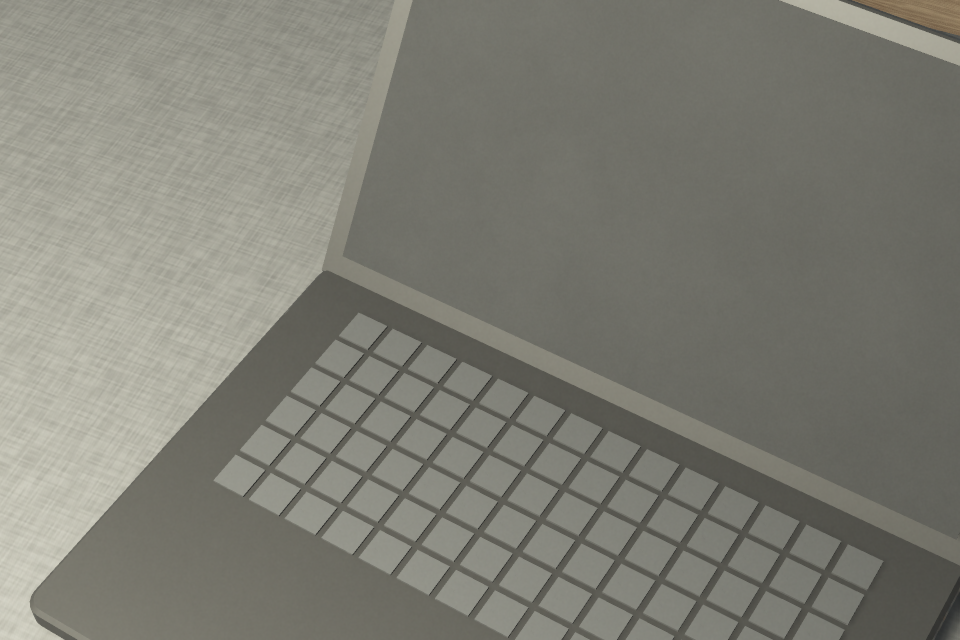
the laptop at (589,351) depth (from camera): 31.9 in.
the surface at (756,170) z-depth: 29.9 in.
the surface at (753,352) vs the surface at (349,103) farther: The surface at (349,103).
